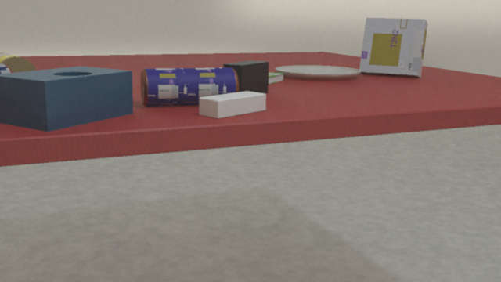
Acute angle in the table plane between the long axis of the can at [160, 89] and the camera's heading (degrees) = 73
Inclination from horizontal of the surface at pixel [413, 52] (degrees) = 74
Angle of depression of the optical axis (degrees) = 13
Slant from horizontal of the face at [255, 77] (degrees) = 90
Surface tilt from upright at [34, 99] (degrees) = 0
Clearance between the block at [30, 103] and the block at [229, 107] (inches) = 3.4
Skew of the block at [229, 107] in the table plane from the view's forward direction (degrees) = 43
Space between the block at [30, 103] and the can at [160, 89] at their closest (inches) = 1.3
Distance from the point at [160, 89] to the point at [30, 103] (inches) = 7.4
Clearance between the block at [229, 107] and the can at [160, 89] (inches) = 0.6
